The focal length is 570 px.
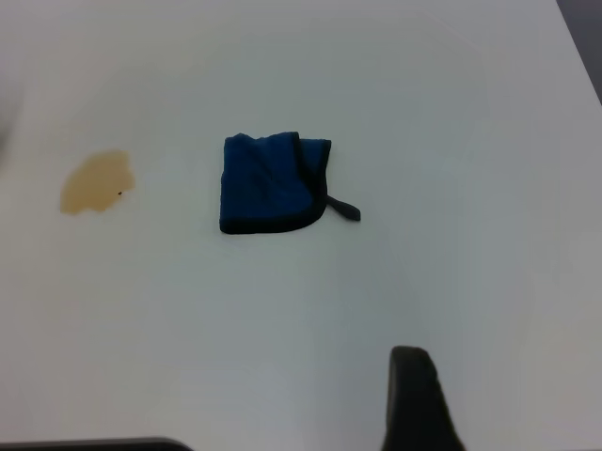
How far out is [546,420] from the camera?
44.1cm

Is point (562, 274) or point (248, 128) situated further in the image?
point (248, 128)

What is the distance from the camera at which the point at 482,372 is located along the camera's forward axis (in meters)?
0.464

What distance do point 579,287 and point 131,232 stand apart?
1.361 feet

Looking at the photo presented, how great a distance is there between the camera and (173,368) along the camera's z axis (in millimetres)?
480

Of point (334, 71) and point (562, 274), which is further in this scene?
point (334, 71)

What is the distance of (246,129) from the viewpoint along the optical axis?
24.84 inches

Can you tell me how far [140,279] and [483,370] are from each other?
309 mm

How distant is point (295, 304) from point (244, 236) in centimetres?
9.0

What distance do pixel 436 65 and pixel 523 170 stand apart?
0.176 meters

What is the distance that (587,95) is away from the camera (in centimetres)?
63.5

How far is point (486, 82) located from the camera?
653mm

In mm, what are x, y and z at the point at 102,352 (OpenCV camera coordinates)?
(-165, 105, 492)

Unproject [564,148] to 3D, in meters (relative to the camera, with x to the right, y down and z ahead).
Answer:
(0.276, -0.084, 0.592)

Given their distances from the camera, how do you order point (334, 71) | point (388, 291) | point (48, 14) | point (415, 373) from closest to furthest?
1. point (415, 373)
2. point (388, 291)
3. point (334, 71)
4. point (48, 14)

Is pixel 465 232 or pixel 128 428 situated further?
pixel 465 232

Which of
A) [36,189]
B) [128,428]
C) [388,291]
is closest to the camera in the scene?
[128,428]

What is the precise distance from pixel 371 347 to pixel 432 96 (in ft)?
1.023

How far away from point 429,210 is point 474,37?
10.74 inches

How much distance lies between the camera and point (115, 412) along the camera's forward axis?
0.462m

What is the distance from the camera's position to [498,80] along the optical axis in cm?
65.5

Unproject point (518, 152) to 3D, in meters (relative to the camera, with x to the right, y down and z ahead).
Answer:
(0.229, -0.080, 0.592)

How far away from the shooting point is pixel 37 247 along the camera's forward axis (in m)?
0.557
